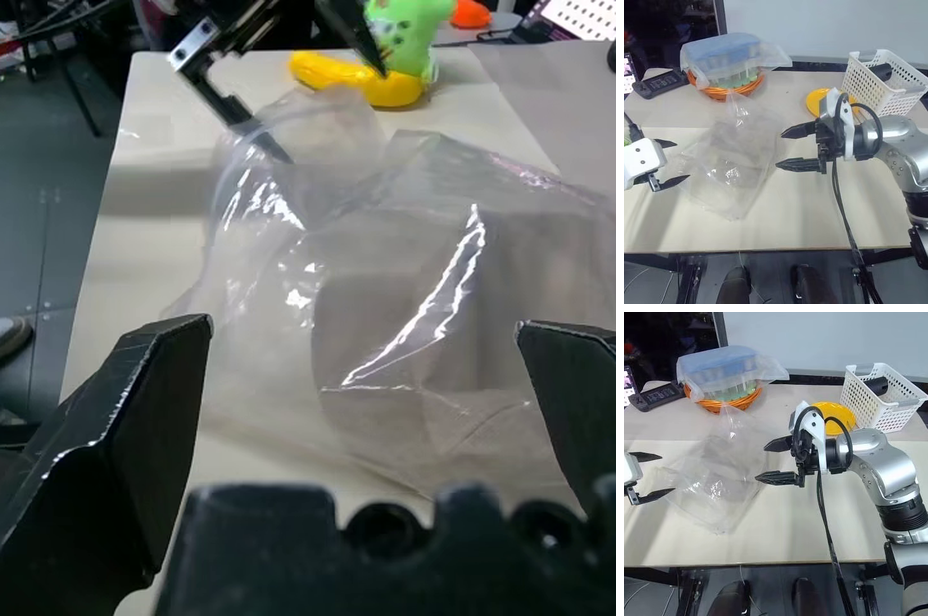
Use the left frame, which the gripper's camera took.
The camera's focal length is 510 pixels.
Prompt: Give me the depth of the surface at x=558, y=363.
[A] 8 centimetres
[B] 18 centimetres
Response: [A] 8 centimetres

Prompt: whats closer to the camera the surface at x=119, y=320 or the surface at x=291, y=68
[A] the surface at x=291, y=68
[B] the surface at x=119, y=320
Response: [B] the surface at x=119, y=320

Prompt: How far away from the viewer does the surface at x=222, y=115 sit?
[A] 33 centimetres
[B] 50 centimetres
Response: [A] 33 centimetres

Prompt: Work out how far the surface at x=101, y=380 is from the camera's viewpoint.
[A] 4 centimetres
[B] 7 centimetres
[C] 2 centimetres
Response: [B] 7 centimetres

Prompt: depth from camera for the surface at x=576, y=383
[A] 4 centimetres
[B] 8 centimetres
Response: [B] 8 centimetres

